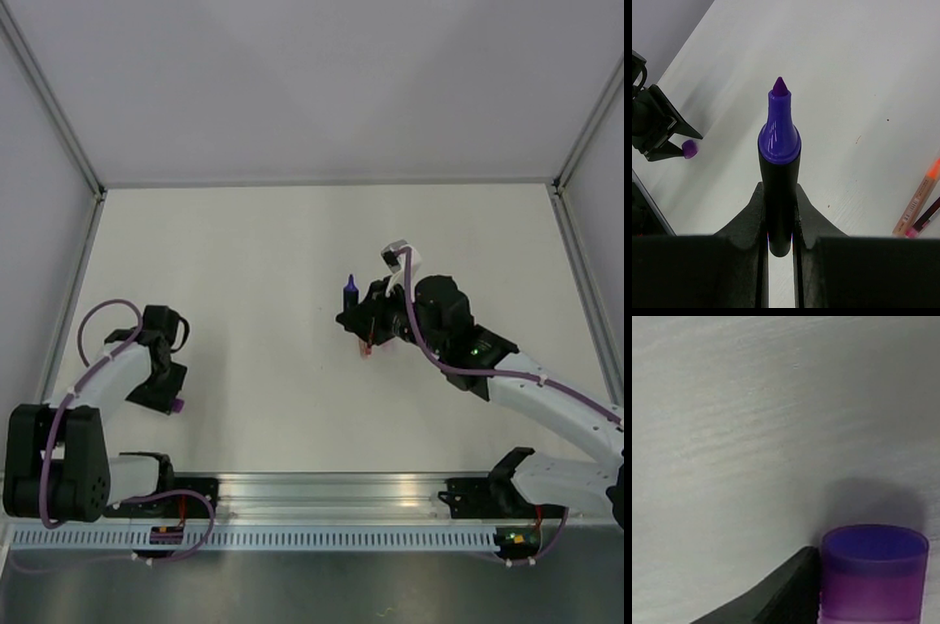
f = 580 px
Between point x=689, y=602 and point x=849, y=618, the one lying at greater depth is point x=689, y=602.
Taking depth into account, point x=689, y=602 and the light purple cap at x=871, y=590 are 5.7 centimetres apart.
In camera coordinates, point x=716, y=482 has a depth of 14.5 centimetres.
A straight line from point x=863, y=332 to point x=804, y=440 would be 2.9 centimetres long.
The camera is separated from the light purple cap at x=871, y=590 by 13.5 centimetres.
